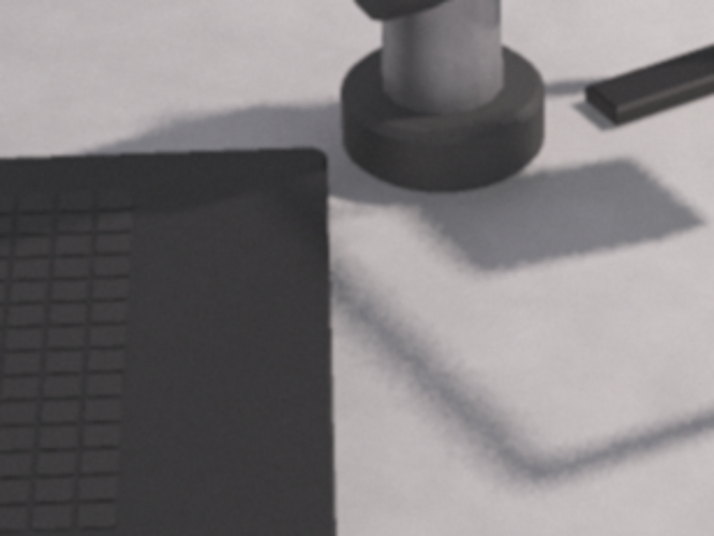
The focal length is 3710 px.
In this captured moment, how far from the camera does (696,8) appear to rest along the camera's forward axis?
1966mm

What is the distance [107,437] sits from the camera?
64.79 inches

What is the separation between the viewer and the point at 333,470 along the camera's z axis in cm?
162.5

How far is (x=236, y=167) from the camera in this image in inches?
71.92

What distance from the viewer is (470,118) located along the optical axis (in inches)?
71.43
